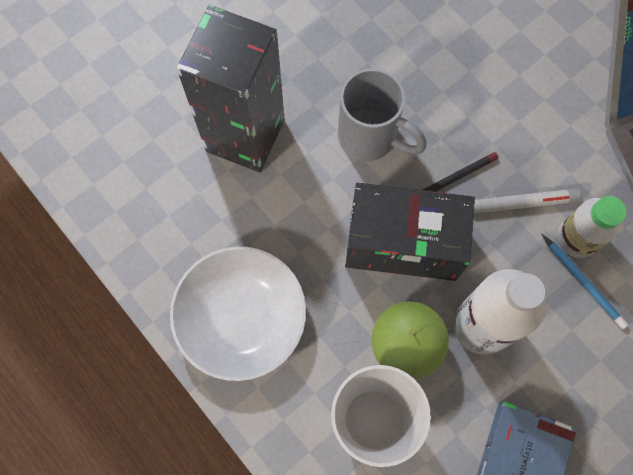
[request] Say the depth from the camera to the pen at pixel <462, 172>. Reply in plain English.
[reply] The depth at the pen at pixel <462, 172> is 838 millimetres.
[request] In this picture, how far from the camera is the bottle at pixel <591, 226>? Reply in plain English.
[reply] The bottle at pixel <591, 226> lies at roughly 751 millimetres from the camera.
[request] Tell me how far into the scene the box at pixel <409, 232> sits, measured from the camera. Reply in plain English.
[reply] The box at pixel <409, 232> is at a depth of 745 millimetres.
